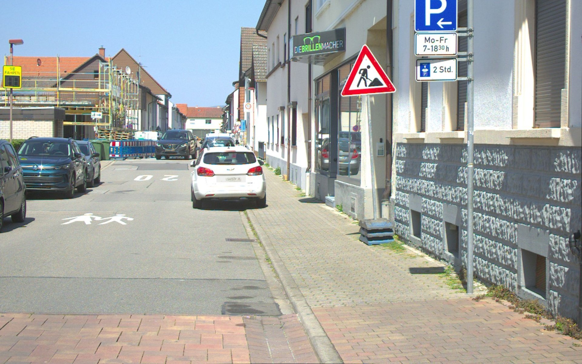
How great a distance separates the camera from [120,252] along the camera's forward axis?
581 inches

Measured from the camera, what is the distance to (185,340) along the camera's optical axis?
860 centimetres

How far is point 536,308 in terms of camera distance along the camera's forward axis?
359 inches

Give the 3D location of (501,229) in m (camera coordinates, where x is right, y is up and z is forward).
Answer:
(2.12, -0.51, 10.38)

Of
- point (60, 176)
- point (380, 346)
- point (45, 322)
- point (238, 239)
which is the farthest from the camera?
point (60, 176)

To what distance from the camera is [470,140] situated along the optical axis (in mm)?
11495

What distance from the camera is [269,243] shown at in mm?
16814

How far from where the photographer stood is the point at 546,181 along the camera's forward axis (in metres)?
8.98

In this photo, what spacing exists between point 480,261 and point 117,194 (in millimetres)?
20832

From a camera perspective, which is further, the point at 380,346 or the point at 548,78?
the point at 548,78

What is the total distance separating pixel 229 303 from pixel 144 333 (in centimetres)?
178

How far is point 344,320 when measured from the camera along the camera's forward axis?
369 inches

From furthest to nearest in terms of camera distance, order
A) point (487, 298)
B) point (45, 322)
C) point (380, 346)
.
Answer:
point (487, 298), point (45, 322), point (380, 346)

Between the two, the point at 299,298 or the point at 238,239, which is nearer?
the point at 299,298

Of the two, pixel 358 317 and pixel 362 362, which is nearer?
pixel 362 362

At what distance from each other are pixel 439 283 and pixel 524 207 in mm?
2022

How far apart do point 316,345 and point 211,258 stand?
6177 mm

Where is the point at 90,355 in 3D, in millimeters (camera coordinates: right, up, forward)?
(-1509, -1335, 7902)

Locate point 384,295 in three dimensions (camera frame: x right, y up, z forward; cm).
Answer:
(98, -120, 1067)

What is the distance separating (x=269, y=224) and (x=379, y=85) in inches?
230

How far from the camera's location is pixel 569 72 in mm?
8830

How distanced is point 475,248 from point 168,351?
4503mm

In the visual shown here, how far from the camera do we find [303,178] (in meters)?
35.6
